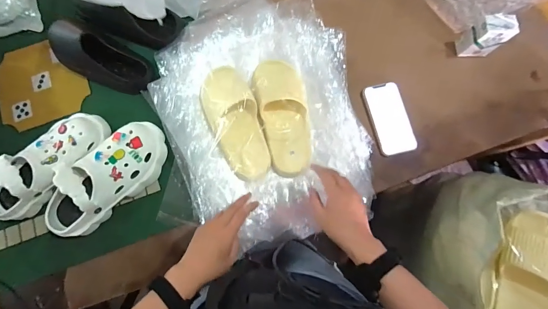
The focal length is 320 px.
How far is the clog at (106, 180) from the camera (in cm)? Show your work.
Edges: (45, 224), (161, 130)
Physical span across the line of sight ≈ 29.5 cm
Span in pixels = √((161 − 45)² + (224 − 130)²) = 149 px
Depth = focal length × physical span ÷ span in pixels = 320 × 29.5 ÷ 149 = 63.4 cm
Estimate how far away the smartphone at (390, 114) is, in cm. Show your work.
Edges: (376, 85), (401, 153)
Physical span across the line of sight ≈ 16.3 cm
Span in pixels = √((401 − 376)² + (153 − 85)²) = 72 px
Depth = focal length × physical span ÷ span in pixels = 320 × 16.3 ÷ 72 = 72.4 cm
